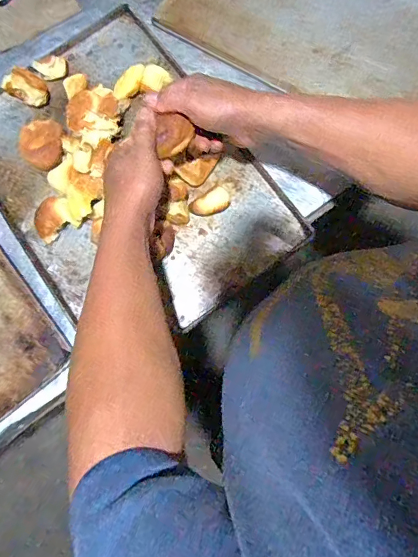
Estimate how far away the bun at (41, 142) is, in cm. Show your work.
Edges: (41, 119), (41, 171)
Physical size ≈ 7.0 cm
Size in the image = 171 - 119 = 52 px
Focal length ≈ 430 px
Depth = focal length * physical size / size in the image = 430 * 7.0 / 52 = 57.9 cm
